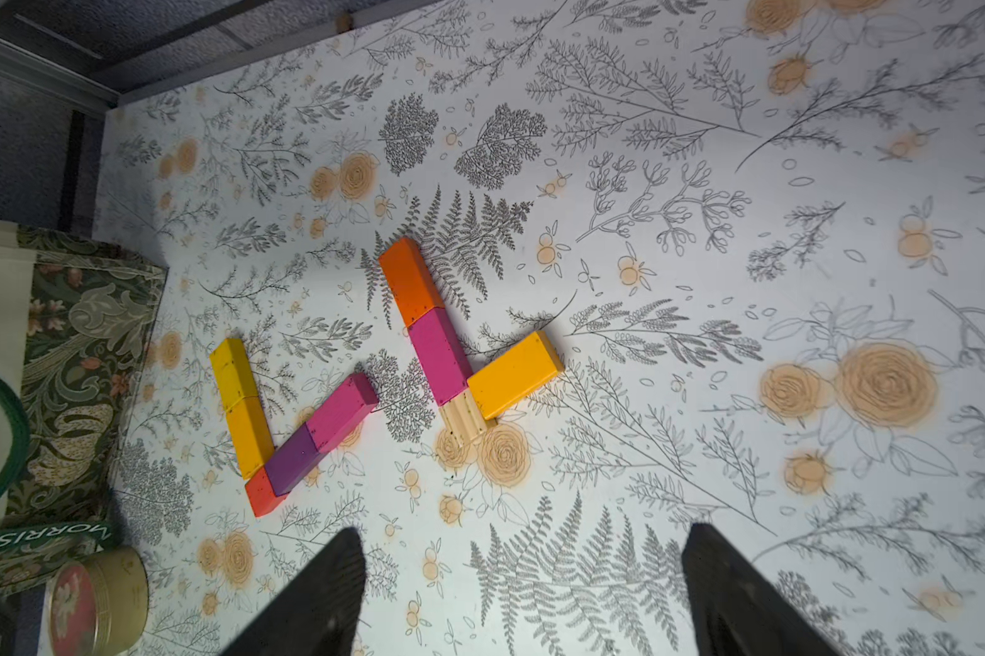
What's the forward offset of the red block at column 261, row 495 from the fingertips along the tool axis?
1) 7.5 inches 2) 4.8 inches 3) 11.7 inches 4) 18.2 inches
1) 7.5 inches
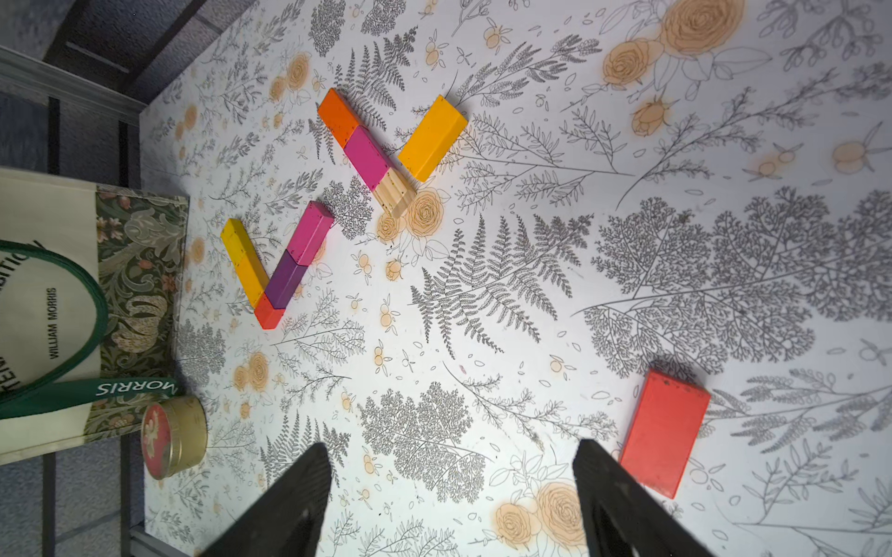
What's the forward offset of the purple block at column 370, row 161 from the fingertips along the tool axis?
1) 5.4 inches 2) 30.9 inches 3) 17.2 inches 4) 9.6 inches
4) 9.6 inches
